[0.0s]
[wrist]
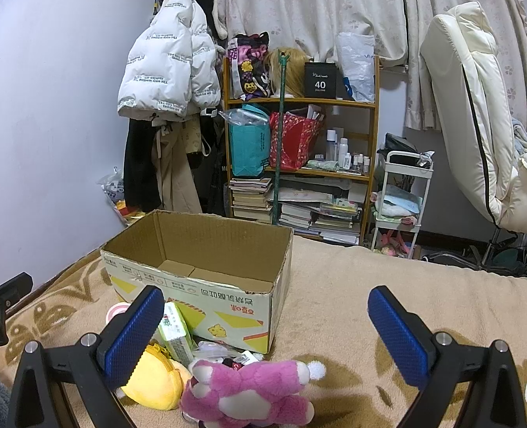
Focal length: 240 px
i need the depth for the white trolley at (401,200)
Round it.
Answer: I'd say 89cm.
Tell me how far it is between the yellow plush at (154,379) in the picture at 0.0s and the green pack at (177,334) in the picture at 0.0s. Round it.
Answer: The distance is about 6cm.
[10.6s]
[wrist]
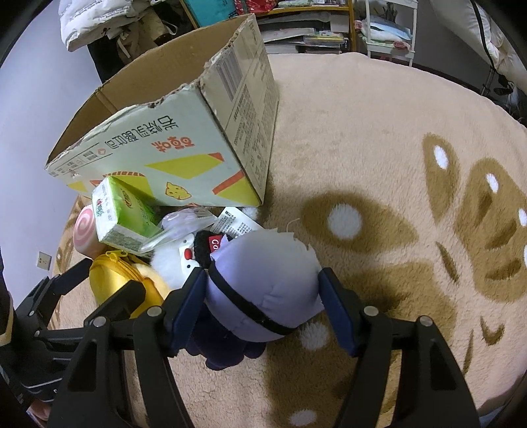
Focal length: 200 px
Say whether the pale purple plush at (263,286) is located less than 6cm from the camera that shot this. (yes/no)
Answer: no
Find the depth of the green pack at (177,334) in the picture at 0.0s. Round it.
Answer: Around 22cm.
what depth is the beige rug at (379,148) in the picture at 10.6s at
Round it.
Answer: Around 15cm.
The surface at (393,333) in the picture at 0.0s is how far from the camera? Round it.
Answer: Depth: 7cm.
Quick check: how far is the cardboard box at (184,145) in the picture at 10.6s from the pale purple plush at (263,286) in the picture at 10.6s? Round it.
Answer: ~8cm
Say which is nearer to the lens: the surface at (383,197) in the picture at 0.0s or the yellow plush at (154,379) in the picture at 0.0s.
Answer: Should be the yellow plush at (154,379) in the picture at 0.0s.
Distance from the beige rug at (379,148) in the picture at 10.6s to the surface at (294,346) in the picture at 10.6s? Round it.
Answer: Estimated: 18cm.
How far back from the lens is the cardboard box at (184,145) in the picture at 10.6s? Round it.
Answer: Somewhere near 9cm.
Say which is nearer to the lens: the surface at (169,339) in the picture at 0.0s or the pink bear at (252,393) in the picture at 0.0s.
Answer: the pink bear at (252,393) in the picture at 0.0s
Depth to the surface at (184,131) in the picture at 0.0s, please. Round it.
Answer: Approximately 110cm.
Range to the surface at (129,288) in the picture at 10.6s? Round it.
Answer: Roughly 11cm.
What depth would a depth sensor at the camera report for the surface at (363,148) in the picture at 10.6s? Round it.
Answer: 16cm from the camera.
